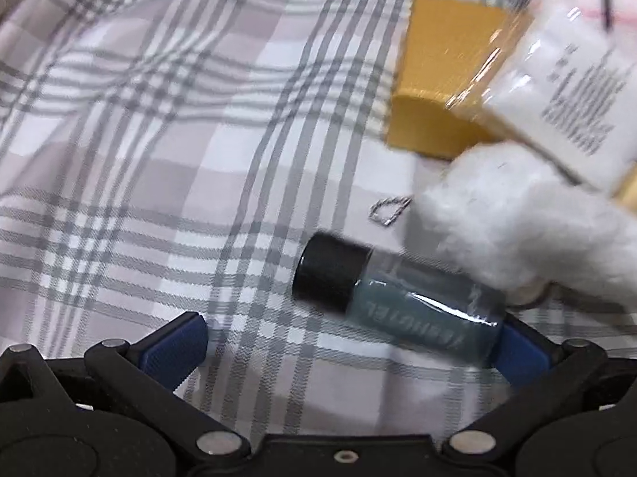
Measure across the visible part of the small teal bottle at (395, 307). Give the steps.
Physical size ≈ 2.6 cm
Edge pixels: (387, 335), (411, 259)
Size in pixels = √((411 − 387)² + (335 − 259)²) = 80 px
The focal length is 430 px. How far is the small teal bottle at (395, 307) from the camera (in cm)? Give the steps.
Depth = focal length × physical size ÷ size in pixels = 430 × 2.6 ÷ 80 = 14.0 cm
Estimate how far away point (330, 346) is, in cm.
14.4
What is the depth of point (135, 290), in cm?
15.6
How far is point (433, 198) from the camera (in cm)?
13.8
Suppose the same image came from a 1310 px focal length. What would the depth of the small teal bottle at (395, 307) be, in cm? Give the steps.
Depth = focal length × physical size ÷ size in pixels = 1310 × 2.6 ÷ 80 = 42.6 cm
